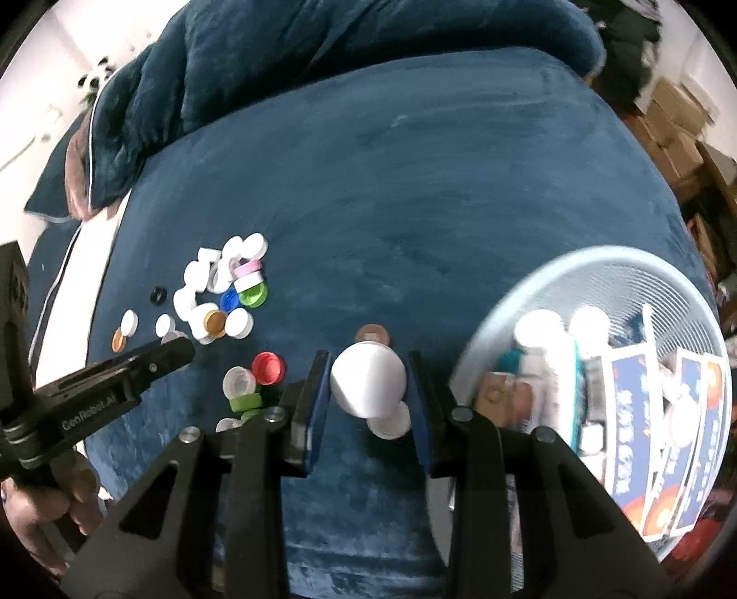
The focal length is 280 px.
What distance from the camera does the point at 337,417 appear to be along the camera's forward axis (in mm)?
206

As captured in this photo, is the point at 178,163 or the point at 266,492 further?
the point at 178,163

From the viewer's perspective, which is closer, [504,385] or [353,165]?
[504,385]

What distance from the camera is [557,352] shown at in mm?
123

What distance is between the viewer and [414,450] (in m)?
0.183

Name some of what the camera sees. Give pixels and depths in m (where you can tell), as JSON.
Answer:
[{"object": "pale blue plastic mesh basket", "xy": [576, 272]}, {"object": "smaller white cap", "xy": [392, 422], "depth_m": 0.180}, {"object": "large white round lid", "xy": [369, 383], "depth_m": 0.107}, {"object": "red cap", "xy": [268, 367], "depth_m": 0.223}]

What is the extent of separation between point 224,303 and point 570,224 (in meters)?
0.345

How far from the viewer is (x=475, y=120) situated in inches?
10.59

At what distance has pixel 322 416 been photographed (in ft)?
0.296

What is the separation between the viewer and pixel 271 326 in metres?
0.249

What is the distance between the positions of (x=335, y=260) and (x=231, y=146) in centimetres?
30.3

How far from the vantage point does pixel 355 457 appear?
0.192m

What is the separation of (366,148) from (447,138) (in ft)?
0.305

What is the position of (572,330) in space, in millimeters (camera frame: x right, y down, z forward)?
(152, 24, 164)

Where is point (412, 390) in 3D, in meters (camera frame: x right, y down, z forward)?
(0.018, 0.034, 0.098)

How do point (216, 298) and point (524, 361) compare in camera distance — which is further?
point (216, 298)

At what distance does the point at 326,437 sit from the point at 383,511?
0.076 meters

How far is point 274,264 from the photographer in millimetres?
271
